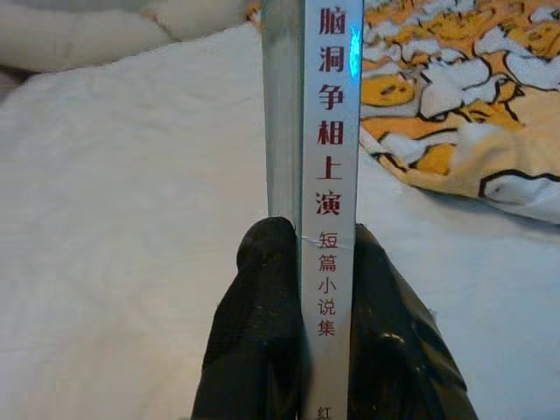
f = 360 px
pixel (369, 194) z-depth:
38.6 cm
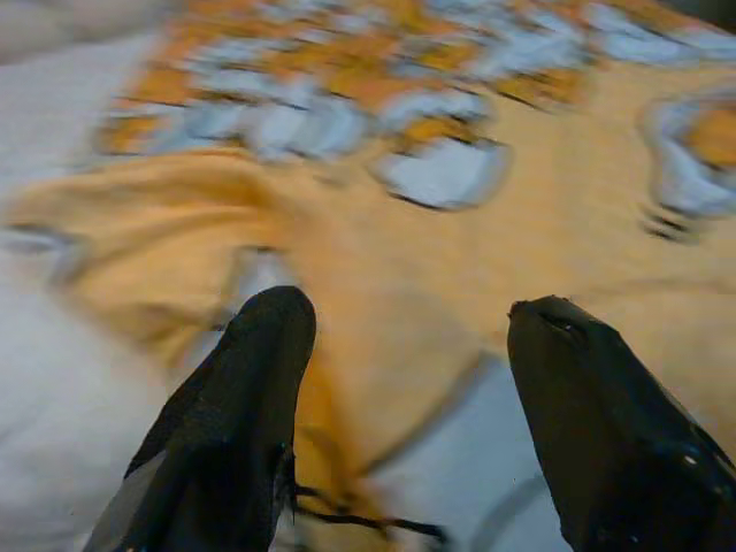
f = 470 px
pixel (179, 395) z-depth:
6.8 cm
